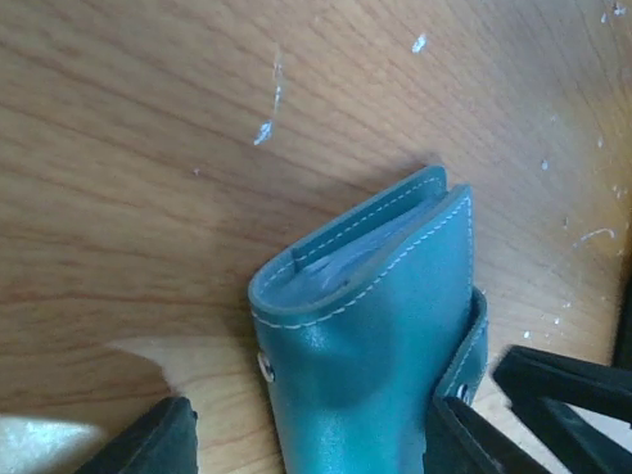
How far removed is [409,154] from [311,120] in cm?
3.8

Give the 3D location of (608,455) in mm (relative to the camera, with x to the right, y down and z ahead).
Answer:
(82, 61, 141)

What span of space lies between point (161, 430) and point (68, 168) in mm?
42

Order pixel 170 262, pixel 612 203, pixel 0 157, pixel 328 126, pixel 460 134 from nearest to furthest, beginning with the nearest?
pixel 0 157 → pixel 170 262 → pixel 328 126 → pixel 460 134 → pixel 612 203

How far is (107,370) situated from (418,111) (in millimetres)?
96

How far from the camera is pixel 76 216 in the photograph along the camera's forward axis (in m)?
0.074

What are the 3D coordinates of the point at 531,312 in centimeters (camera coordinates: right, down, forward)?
(9.8, 3.4, 23.0)

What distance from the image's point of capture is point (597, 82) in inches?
8.95

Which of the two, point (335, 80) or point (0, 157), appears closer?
point (0, 157)

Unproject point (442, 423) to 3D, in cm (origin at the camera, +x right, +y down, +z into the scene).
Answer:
(2.2, 3.2, 8.5)

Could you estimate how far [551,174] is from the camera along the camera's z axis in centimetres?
21.0

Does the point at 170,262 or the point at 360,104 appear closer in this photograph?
the point at 170,262

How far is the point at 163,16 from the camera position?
7.7 cm

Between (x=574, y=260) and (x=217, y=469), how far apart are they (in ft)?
0.729

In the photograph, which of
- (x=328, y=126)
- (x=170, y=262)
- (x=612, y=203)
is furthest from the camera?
(x=612, y=203)

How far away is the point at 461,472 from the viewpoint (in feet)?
0.252

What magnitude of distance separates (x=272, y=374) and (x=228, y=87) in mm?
54

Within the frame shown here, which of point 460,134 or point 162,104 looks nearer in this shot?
point 162,104

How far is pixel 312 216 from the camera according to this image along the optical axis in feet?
0.365

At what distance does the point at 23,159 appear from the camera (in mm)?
67

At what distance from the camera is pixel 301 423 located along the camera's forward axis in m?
0.100

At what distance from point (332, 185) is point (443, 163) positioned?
0.048 m

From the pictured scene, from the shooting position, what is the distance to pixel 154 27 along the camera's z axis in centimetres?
7.6
